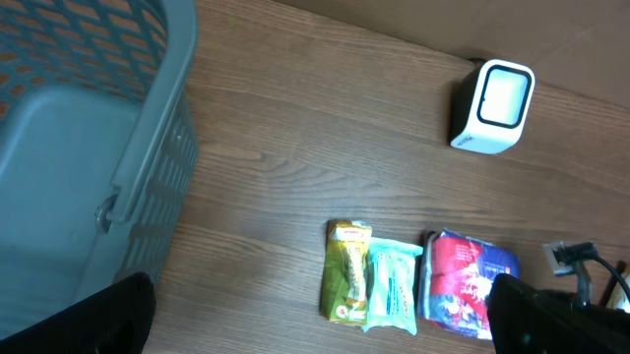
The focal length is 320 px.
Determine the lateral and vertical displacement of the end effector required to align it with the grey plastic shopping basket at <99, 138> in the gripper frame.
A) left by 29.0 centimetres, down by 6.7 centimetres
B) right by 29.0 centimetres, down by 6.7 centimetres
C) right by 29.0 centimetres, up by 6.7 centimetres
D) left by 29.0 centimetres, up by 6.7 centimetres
A)

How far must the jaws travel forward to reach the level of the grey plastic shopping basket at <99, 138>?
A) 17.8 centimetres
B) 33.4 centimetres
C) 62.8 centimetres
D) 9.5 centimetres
B)

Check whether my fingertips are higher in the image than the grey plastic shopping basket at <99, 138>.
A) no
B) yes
A)

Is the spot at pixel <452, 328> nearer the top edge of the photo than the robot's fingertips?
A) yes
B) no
B)

